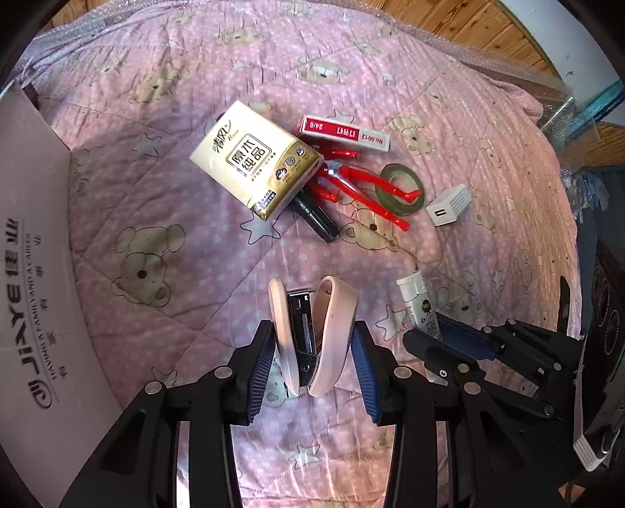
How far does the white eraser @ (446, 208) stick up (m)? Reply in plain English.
It's 0.026 meters tall.
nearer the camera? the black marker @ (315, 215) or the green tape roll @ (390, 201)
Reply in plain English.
The black marker, I think.
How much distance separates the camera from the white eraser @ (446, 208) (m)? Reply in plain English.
Close to 0.188 meters.
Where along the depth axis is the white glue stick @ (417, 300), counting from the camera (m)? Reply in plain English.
The white glue stick @ (417, 300) sits about 0.144 meters away.
